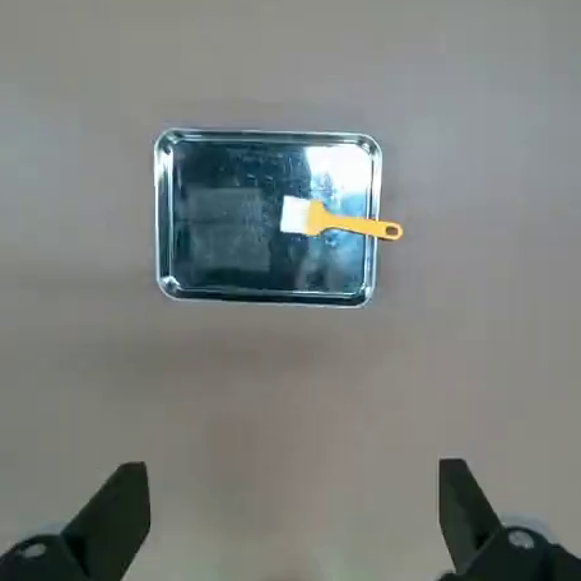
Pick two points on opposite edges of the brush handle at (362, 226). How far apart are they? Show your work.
Actual size ~ 9.1 cm
Opposite edges: (326, 222), (402, 232)
Size in the image = sqrt((402 - 326)**2 + (232 - 222)**2) = 77 px
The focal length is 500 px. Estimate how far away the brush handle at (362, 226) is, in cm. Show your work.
Depth = focal length * actual size / size in the image = 500 * 9.1 / 77 = 59.1 cm
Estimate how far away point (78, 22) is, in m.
0.57
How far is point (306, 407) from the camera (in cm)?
64.1
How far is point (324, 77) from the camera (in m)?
0.57
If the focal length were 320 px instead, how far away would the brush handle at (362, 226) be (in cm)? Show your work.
Depth = focal length * actual size / size in the image = 320 * 9.1 / 77 = 37.8 cm
